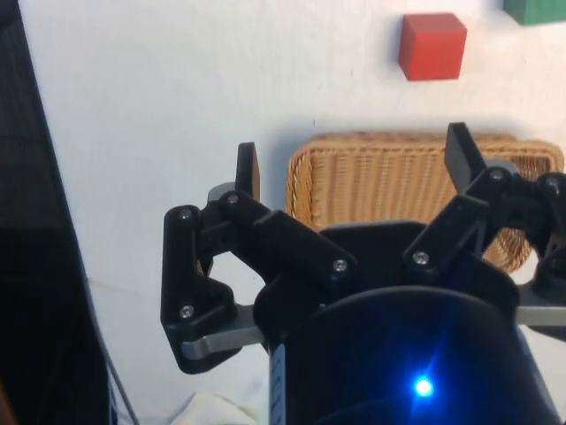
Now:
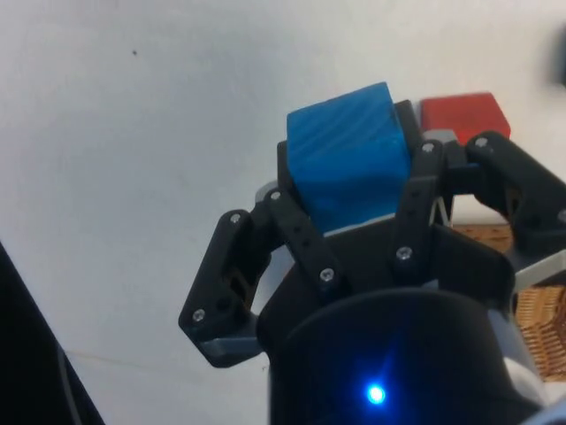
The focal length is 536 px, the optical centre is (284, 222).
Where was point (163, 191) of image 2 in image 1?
[196, 86]
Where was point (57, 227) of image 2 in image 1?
[103, 115]
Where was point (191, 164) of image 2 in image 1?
[223, 61]
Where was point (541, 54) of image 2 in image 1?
out of view
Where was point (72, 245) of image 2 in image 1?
[111, 135]
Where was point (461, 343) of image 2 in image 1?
on the gripper
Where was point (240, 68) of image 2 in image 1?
out of view
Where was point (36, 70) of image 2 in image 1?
out of view
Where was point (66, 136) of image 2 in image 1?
[128, 28]
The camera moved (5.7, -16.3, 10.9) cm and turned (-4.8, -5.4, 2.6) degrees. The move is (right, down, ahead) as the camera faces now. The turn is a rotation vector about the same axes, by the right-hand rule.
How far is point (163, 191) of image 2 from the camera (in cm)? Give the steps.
In image 1: (196, 86)
Lens distortion: small
Corrected for the turn = (196, 86) rotated by (4.8, 5.4, -2.6) degrees = (239, 42)
Shift in y = 42 - 191 = -149 px
Pixels from centre = 42 - 222 = -180 px
Depth = (focal length · move down - pixels from centre · move ahead) / shift = (536 · (-16.3) - (-180) · 10.9) / (-149) = (-8736.8 - (-1962)) / (-149) = -6774.8 / (-149) = 45.5 cm
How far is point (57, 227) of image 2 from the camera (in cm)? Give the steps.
In image 1: (103, 115)
Lens distortion: small
Corrected for the turn = (103, 115) rotated by (4.8, 5.4, -2.6) degrees = (149, 78)
Shift in y = 78 - 227 = -149 px
Pixels from centre = 78 - 222 = -144 px
Depth = (focal length · move down - pixels from centre · move ahead) / shift = (536 · (-16.3) - (-144) · 10.9) / (-149) = (-8736.8 - (-1569.6)) / (-149) = -7167.2 / (-149) = 48.1 cm
